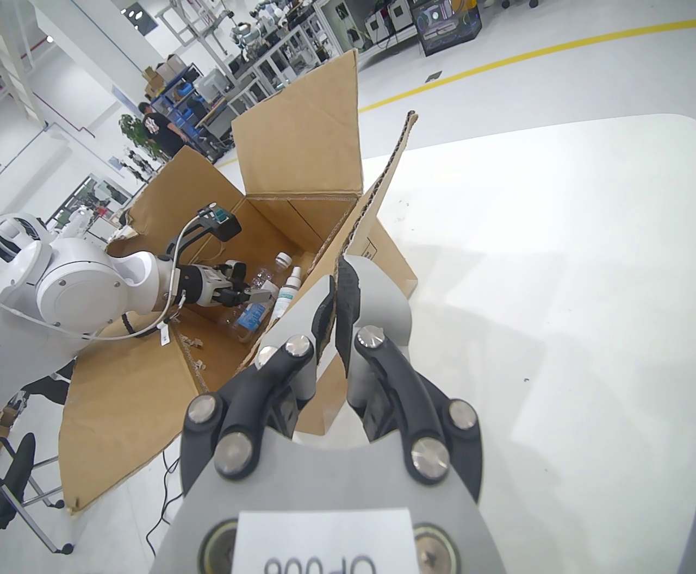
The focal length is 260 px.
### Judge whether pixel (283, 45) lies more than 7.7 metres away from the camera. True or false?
false

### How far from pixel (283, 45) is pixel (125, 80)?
3.10 metres

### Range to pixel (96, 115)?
5.22 metres

